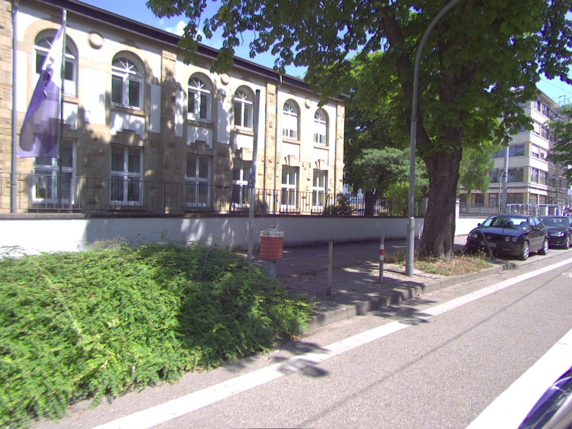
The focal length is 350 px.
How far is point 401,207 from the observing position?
56.2ft

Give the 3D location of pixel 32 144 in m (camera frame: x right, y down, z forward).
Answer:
(-5.64, -1.50, 7.74)

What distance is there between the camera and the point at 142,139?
13.9 meters

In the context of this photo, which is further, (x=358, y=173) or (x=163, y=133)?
(x=358, y=173)

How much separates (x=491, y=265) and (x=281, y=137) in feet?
39.9

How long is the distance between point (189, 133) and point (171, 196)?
285cm

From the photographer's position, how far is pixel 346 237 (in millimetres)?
13017

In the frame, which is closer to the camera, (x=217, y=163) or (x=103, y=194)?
(x=103, y=194)

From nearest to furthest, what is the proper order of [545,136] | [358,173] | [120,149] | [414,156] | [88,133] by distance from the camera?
[414,156] < [88,133] < [120,149] < [358,173] < [545,136]

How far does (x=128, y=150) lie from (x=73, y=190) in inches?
104

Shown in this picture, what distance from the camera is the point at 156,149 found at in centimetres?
1432

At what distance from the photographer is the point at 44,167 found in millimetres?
11940

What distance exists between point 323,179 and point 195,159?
848 cm

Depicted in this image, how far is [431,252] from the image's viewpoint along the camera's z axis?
9.30 meters

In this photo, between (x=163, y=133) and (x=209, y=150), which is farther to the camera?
(x=209, y=150)

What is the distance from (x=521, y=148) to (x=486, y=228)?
64153 millimetres

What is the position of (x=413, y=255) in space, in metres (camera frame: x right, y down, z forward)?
(3.25, 1.01, 9.17)

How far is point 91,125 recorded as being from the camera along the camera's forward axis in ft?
41.7

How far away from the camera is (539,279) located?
8175mm

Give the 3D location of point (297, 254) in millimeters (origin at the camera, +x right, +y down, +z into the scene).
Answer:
(320, 1052, 9707)

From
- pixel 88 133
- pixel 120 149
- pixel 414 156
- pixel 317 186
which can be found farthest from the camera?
pixel 317 186

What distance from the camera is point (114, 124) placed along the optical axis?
13.3 m

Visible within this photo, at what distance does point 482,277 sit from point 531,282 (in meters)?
0.92
